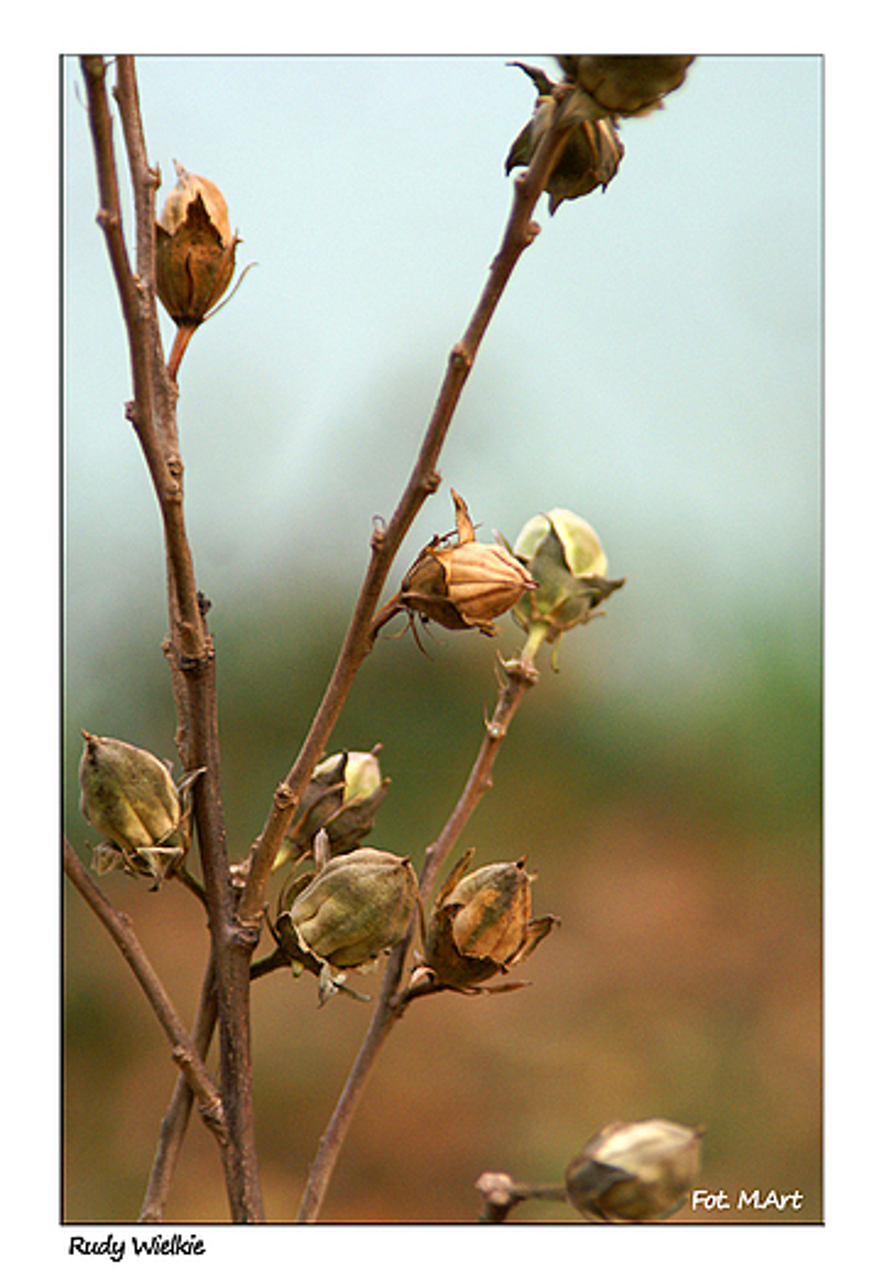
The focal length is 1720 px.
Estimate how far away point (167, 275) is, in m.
0.296
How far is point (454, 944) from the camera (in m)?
0.286
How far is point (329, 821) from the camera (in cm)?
30.2
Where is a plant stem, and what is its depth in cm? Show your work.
Position in the image: (179, 606)
Opposite edges: (101, 57), (258, 1213)
Size in pixels = √((258 - 101)² + (1213 - 57)²) = 1167 px
Actual size ≈ 19.0 cm
Depth = focal length · actual size / size in pixels = 1720 · 19.0 / 1167 = 28.0 cm
